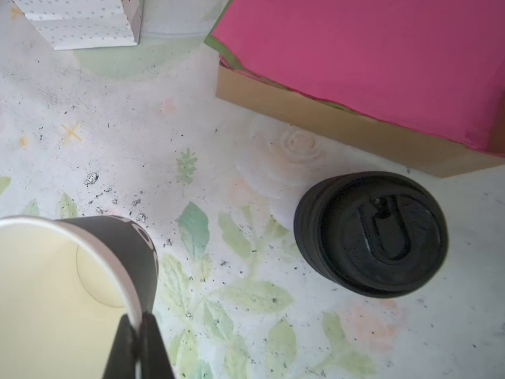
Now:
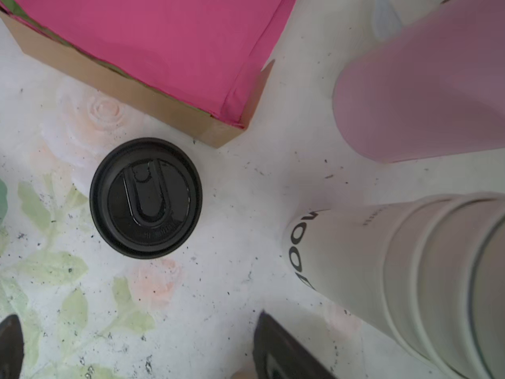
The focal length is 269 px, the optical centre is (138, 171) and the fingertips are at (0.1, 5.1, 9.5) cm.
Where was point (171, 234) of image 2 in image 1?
[416, 275]
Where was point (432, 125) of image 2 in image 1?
out of view
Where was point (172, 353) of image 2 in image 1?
out of view
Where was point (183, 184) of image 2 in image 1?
[432, 222]
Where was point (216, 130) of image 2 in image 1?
[463, 160]
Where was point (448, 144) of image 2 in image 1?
out of view
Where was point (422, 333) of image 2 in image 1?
out of view
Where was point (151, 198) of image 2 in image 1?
[394, 234]
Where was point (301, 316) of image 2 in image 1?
out of view
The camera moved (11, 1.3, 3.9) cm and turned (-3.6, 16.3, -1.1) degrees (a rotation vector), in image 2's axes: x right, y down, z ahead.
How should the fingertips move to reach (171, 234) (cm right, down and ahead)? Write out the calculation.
Same point in image 1: (416, 275)
Lens distortion: small
Corrected for the turn = (416, 275) rotated by (3.6, -16.3, 1.1) degrees = (286, 241)
Parallax in x = 286 - 171 = 115 px
Pixels from centre = 286 - 138 = 148 px
Depth = (focal length · move right - pixels from centre · move ahead) / parallax = (269 · 11 - 148 · 3.9) / 115 = (2959 - 577.2) / 115 = 2381.8 / 115 = 20.7 cm
Right of the camera ≈ 2.6 cm
Down from the camera ≈ 4.5 cm
Offset = (right, down, depth) - fingertips = (2.6, 4.5, 20.7) - (0.1, 5.1, 9.5) = (2.5, -0.6, 11.2) cm
Between the fingers? no
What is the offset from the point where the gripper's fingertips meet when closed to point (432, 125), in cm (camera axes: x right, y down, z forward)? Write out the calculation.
Same point in image 1: out of view, so can't triangulate
Estimated depth ≈ 19.7 cm
Right of the camera ≈ 21.6 cm
Down from the camera ≈ -3.2 cm
Offset = (right, down, depth) - fingertips = (21.6, -3.2, 19.7) - (0.1, 5.1, 9.5) = (21.5, -8.3, 10.2) cm
Between the fingers? no
